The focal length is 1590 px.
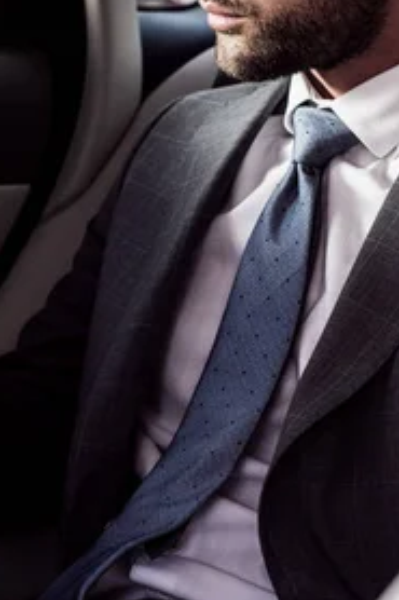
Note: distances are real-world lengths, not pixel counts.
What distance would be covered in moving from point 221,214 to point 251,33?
0.64 ft

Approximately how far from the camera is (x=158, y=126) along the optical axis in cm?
183

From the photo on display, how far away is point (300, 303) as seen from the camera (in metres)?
1.52

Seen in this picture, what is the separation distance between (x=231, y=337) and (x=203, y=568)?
0.73ft

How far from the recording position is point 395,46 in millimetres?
1674

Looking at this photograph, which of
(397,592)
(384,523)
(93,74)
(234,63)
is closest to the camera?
(397,592)

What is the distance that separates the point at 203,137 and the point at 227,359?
0.31 metres

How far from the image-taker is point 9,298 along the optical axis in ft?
7.29

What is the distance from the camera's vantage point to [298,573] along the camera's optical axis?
144 cm

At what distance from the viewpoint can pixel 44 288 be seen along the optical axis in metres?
2.22

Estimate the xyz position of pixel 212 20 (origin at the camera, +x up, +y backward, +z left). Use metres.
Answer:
(0.30, -1.71, -0.01)

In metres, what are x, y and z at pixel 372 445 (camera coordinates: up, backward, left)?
(-0.13, -1.44, -0.15)

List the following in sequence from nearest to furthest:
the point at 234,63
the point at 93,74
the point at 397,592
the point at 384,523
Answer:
the point at 397,592 → the point at 384,523 → the point at 234,63 → the point at 93,74

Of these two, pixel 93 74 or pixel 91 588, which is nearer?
pixel 91 588

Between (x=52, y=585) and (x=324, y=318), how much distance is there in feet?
1.23

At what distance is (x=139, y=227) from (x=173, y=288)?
0.10 meters

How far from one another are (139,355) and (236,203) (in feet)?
0.66

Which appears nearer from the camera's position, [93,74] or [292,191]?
[292,191]

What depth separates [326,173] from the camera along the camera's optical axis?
1596 millimetres

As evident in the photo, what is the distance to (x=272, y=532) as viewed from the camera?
1451 millimetres

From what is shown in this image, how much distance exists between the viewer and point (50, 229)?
2.24 meters

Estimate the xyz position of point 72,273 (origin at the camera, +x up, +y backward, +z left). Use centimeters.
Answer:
(3, -181, 14)

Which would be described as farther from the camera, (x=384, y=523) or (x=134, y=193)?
(x=134, y=193)
